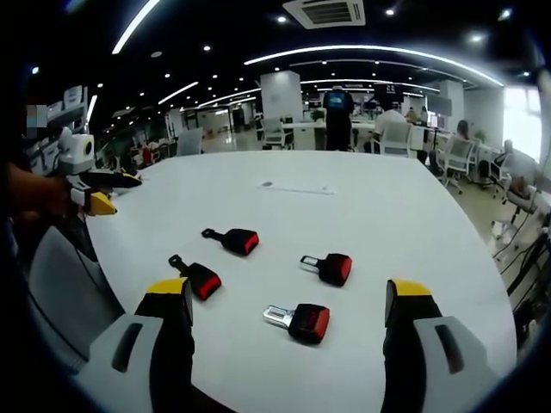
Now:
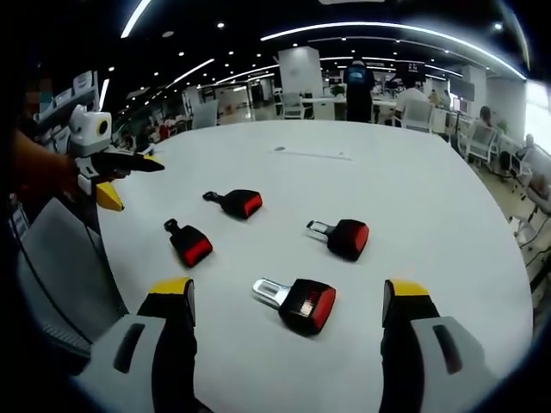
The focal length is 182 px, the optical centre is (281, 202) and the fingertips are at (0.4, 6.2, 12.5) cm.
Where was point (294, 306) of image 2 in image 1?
[300, 325]
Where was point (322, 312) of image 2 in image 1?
[321, 328]
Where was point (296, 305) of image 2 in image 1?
[301, 323]
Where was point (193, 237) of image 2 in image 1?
[202, 274]
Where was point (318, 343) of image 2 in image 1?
[321, 351]
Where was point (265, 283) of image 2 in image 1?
[273, 309]
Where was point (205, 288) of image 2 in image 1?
[219, 316]
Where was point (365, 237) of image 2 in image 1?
[349, 267]
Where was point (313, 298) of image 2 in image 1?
[314, 317]
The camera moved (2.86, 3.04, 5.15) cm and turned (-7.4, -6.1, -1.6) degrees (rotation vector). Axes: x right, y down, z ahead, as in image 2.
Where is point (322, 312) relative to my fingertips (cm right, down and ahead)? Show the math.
Same point in image 1: (321, 328)
Lens distortion: too large to triangulate
Depth by eye ≈ 14.9 cm
Right of the camera ≈ 4.0 cm
Down from the camera ≈ 10.6 cm
Offset = (right, down, depth) - fingertips = (4.0, 10.6, 14.9) - (0.4, 6.2, 12.5) = (3.6, 4.4, 2.4) cm
Between the fingers? no
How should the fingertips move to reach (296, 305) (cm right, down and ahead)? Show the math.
Same point in image 1: (301, 323)
Lens distortion: too large to triangulate
Depth by eye ≈ 15.5 cm
Right of the camera ≈ 1.5 cm
Down from the camera ≈ 10.0 cm
Offset = (right, down, depth) - fingertips = (1.5, 10.0, 15.5) - (0.4, 6.2, 12.5) = (1.1, 3.8, 3.0) cm
Between the fingers? no
